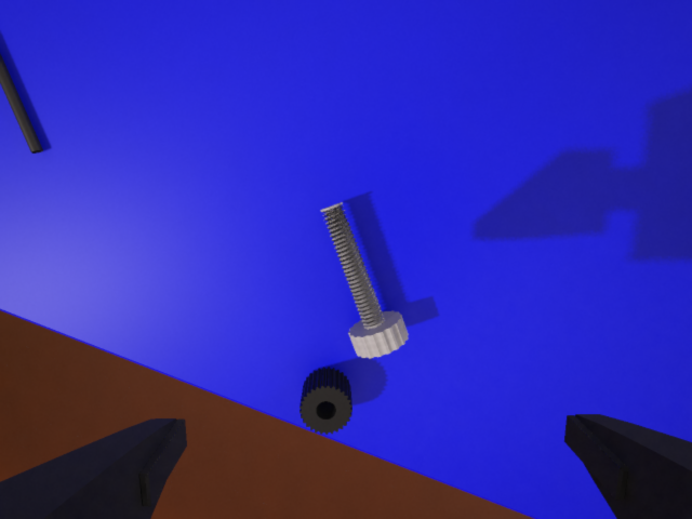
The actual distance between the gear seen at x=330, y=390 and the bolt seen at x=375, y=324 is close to 34 millimeters.
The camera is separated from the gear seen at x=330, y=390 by 167 millimeters.
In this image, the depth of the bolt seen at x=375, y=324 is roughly 165 millimeters.
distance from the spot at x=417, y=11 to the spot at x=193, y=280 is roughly 147 millimeters
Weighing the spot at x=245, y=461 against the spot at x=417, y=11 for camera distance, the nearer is the spot at x=417, y=11.
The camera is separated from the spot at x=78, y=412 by 405 millimeters.
